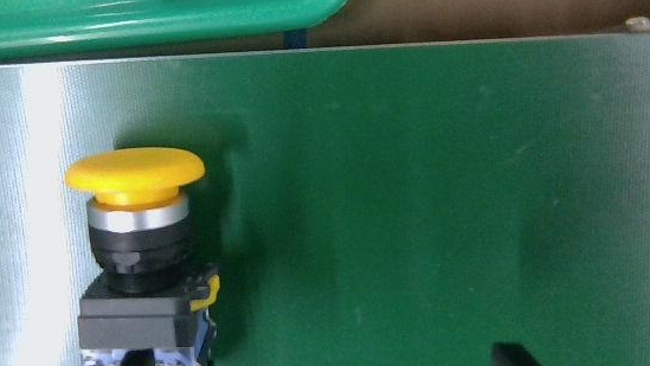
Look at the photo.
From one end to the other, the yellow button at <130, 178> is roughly 4 cm.
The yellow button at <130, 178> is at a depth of 15 cm.
